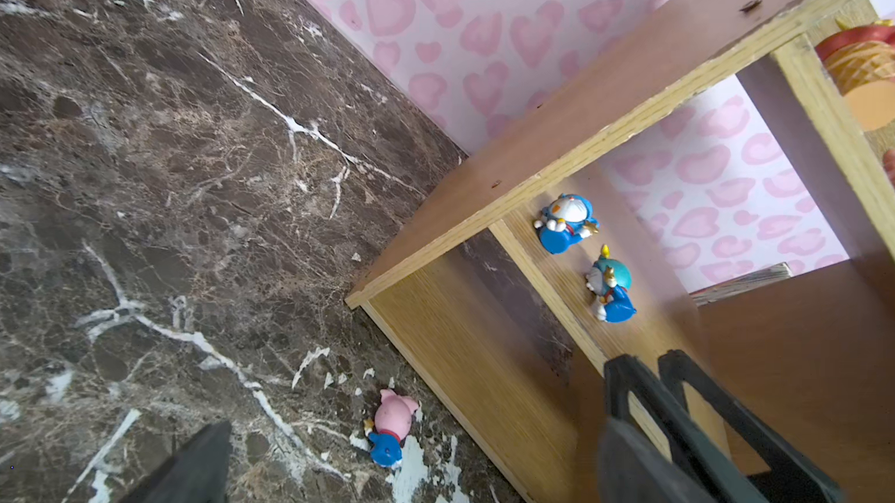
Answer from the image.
(1) If x runs from the photo's left edge rightward, is the blue-white toy at (x=567, y=224)'s x minus the pink toy at (x=396, y=410)'s x positive?
Solution: Yes.
(2) To pan the camera from the blue-white toy at (x=567, y=224) toward the pink toy at (x=396, y=410), which way should it not turn, left or right?
Solution: Right.
